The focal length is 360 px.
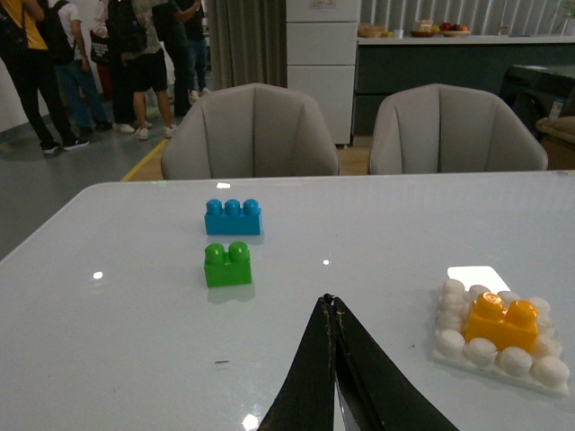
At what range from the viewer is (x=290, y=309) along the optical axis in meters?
0.469

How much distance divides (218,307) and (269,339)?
91mm

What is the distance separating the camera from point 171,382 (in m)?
0.376

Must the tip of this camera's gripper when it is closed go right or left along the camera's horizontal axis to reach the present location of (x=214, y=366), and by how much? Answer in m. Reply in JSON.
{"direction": "left", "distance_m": 0.090}

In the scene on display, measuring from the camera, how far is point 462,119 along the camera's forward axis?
1043mm

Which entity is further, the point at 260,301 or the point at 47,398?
the point at 260,301

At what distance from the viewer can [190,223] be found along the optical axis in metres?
0.677

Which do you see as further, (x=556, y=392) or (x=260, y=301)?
(x=260, y=301)

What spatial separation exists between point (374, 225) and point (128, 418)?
48.3cm

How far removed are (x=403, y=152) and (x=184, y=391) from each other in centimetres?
87.5

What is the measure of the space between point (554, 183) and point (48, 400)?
1.015 m

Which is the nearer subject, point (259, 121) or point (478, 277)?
point (478, 277)

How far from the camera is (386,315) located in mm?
456

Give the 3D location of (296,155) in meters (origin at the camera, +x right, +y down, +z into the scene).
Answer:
(0.025, -0.183, 1.007)

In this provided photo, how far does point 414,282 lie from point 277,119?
0.663m

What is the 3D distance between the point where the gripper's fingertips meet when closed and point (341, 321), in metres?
0.017

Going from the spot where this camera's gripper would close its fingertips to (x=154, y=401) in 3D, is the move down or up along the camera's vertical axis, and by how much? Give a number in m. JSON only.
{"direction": "down", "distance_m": 0.161}

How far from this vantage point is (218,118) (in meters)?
1.025

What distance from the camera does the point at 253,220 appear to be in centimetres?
61.5

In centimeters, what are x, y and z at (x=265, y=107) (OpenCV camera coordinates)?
(-6.5, -32.6, 102.9)

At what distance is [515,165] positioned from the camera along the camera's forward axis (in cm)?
98.2

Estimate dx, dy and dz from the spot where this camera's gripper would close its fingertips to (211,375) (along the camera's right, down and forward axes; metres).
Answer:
(-0.091, 0.144, 0.280)

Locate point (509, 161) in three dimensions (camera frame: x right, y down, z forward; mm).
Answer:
(618, -167, 993)

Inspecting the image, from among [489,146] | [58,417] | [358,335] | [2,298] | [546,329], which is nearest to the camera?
[358,335]

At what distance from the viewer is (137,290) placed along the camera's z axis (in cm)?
51.0

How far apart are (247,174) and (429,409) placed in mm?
1037

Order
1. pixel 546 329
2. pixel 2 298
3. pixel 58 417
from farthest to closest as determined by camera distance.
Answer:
pixel 2 298
pixel 546 329
pixel 58 417
